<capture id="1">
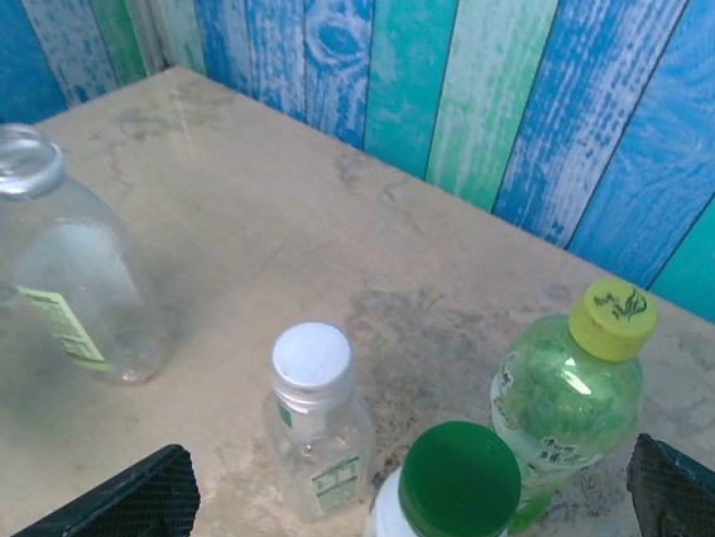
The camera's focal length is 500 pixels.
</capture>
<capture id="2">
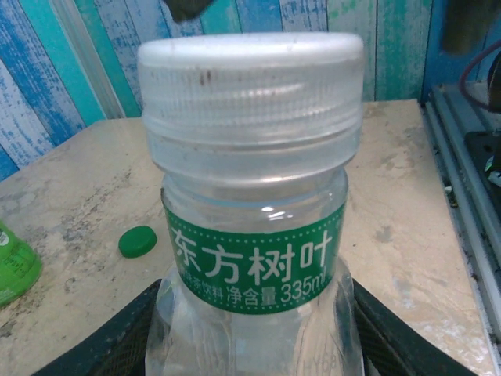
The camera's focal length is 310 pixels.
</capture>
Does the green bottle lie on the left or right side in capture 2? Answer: left
